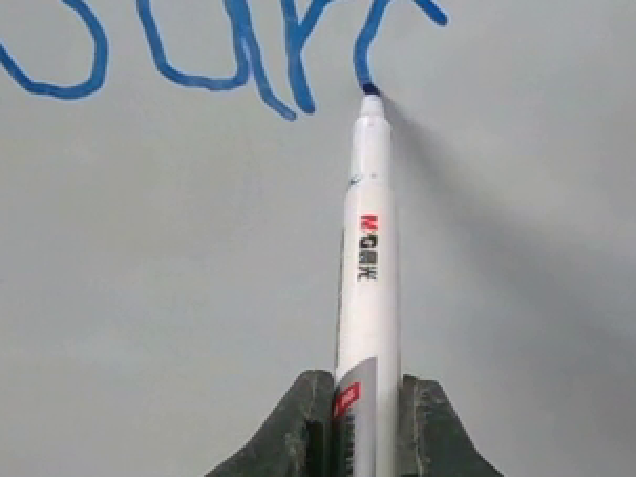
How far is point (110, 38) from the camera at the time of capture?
19.2 cm

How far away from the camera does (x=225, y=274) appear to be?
0.749ft

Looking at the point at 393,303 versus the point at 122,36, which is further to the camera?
the point at 122,36

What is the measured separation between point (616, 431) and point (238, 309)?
0.377 ft

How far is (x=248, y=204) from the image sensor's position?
0.215 m

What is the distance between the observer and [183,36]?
0.190 m

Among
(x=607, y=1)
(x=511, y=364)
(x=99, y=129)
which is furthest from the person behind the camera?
(x=511, y=364)

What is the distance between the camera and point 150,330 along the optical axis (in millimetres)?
242

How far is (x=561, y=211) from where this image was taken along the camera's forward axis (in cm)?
20.9

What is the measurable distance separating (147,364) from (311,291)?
52 millimetres

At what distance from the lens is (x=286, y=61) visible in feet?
0.630

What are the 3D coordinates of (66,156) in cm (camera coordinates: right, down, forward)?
(-5.5, -1.8, 21.0)

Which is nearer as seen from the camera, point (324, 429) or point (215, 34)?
point (324, 429)

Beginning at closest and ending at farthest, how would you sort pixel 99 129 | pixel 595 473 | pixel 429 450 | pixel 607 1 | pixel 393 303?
1. pixel 429 450
2. pixel 393 303
3. pixel 607 1
4. pixel 99 129
5. pixel 595 473

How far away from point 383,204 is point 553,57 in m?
0.054

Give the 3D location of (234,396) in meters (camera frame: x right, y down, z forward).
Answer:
(-0.023, 0.044, 0.255)

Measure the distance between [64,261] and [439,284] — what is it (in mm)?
92

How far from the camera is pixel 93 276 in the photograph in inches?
9.12

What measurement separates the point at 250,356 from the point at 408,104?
86 mm

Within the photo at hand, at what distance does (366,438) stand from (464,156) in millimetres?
95

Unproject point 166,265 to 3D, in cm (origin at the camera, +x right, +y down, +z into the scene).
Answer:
(-3.6, 0.7, 22.8)

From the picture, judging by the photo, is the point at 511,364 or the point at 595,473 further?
the point at 595,473

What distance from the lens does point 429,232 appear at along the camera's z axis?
21.6cm
